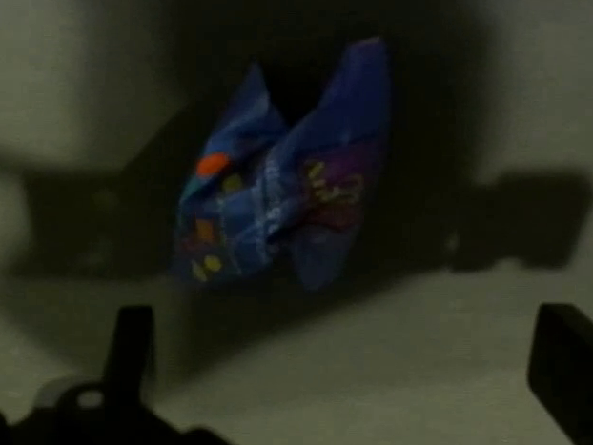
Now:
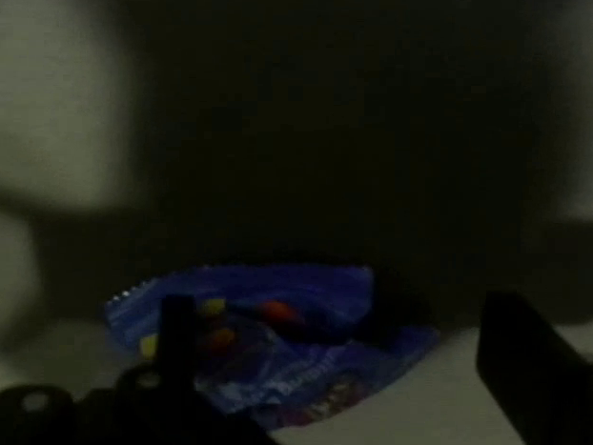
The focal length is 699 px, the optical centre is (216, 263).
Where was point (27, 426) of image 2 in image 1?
on the gripper
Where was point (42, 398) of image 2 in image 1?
on the gripper
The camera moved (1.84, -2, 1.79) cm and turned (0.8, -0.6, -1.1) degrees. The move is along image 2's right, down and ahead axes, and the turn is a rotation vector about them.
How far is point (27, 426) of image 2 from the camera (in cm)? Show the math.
In image 1: it moves with the camera, so can't triangulate
Depth ≈ 10.6 cm
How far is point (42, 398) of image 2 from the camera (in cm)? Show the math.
In image 1: it moves with the camera, so can't triangulate
Depth ≈ 11.2 cm
